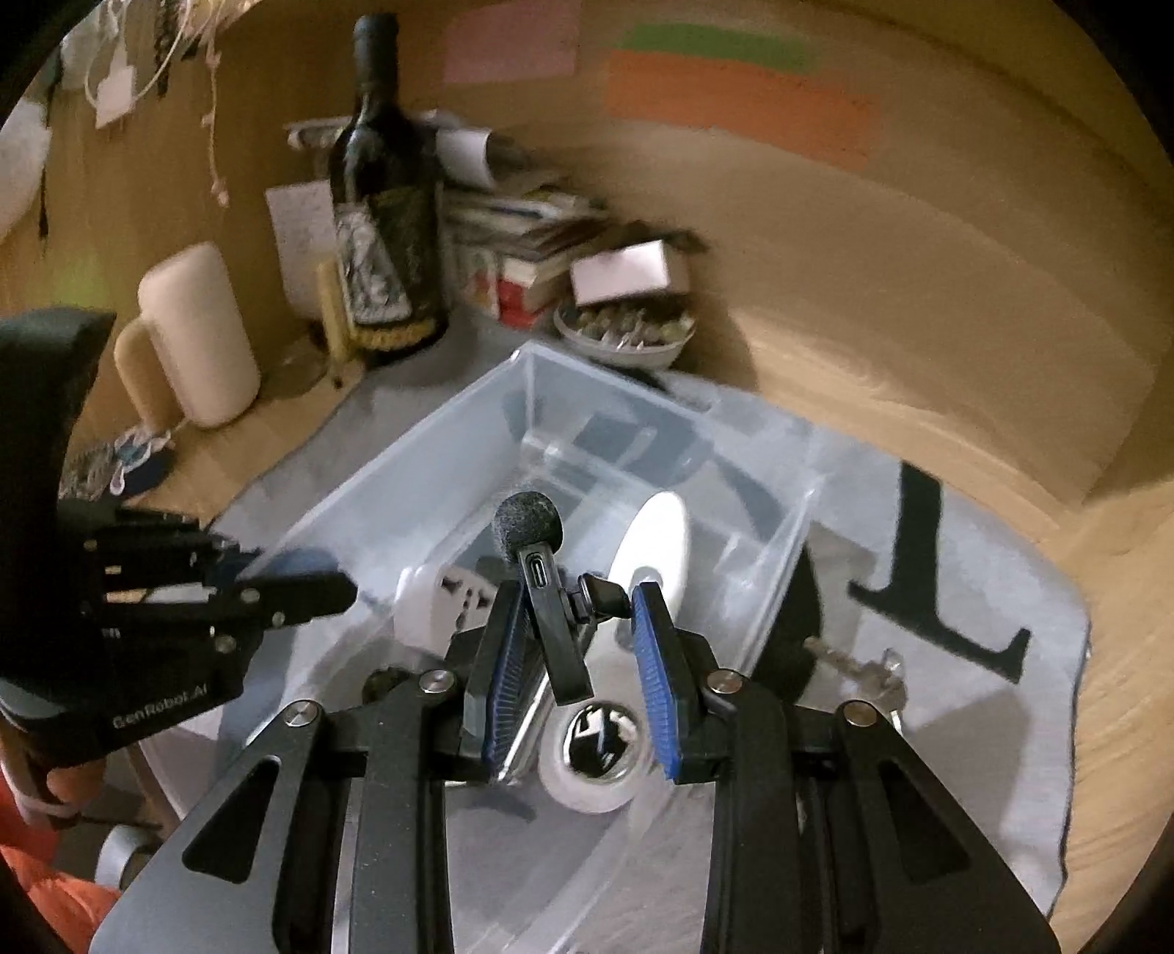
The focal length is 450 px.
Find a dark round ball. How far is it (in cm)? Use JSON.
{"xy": [527, 518], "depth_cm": 13.0}
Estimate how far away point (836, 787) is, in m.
0.05
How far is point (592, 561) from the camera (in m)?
0.23
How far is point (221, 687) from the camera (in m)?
0.09
